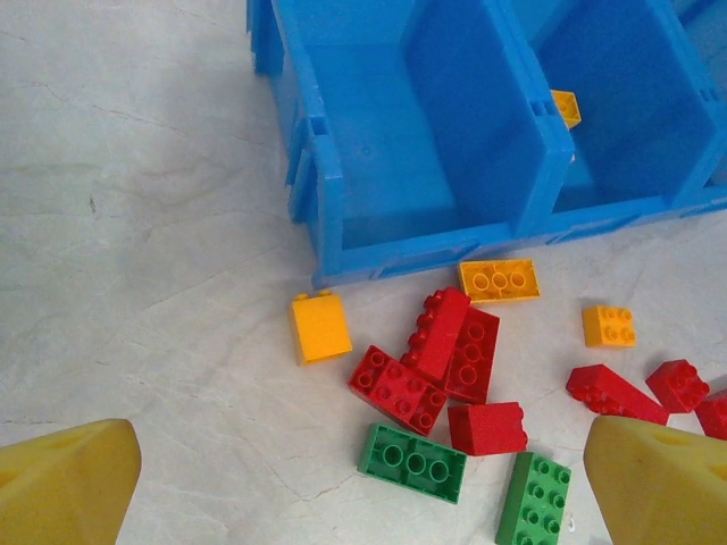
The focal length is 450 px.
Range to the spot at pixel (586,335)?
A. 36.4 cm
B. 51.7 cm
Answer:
A.
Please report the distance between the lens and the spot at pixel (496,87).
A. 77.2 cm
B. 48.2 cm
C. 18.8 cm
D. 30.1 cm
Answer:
D.
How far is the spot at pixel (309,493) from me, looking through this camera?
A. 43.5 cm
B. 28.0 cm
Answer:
B.
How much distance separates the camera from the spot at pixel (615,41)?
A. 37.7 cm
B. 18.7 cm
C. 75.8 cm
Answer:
A.
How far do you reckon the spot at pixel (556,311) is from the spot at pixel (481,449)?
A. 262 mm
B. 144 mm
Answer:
B.
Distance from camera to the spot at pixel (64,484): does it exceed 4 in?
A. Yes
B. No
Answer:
B.
